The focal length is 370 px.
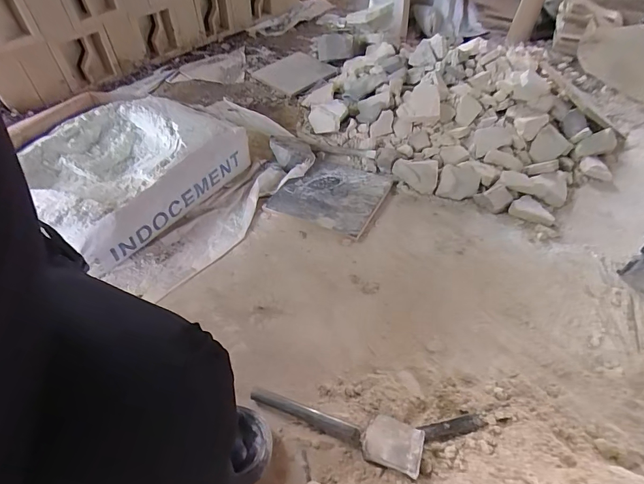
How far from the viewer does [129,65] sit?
1.336m

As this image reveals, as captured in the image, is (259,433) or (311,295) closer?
(259,433)

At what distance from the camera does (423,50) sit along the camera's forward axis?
1275mm

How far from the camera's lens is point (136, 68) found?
1355 mm

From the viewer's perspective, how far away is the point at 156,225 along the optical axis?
0.788 meters

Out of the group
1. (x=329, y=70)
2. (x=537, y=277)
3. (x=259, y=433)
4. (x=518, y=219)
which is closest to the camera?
(x=259, y=433)

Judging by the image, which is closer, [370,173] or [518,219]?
[518,219]

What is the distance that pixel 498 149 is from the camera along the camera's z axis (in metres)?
1.010

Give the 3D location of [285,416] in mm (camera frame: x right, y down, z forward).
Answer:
(-56, 268, 573)

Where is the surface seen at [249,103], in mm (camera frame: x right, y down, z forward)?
(-233, -449, 1202)

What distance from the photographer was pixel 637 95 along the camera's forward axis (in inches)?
51.12

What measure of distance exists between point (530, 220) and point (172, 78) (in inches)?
48.41

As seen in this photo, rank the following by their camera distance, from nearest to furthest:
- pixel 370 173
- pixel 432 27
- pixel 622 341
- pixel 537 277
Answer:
1. pixel 622 341
2. pixel 537 277
3. pixel 370 173
4. pixel 432 27

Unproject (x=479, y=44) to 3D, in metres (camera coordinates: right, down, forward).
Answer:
(0.526, -0.662, 1.246)

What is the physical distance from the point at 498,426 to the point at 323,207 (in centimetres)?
55.5

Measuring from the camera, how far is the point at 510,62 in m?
1.209

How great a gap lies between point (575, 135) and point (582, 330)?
658 mm

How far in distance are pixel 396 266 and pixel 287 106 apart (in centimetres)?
71.6

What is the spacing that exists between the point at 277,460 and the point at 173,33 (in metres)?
1.458

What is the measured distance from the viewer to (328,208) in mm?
888

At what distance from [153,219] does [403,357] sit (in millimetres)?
566

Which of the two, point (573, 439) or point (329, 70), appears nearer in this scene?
point (573, 439)

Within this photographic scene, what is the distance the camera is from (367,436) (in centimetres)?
51.0
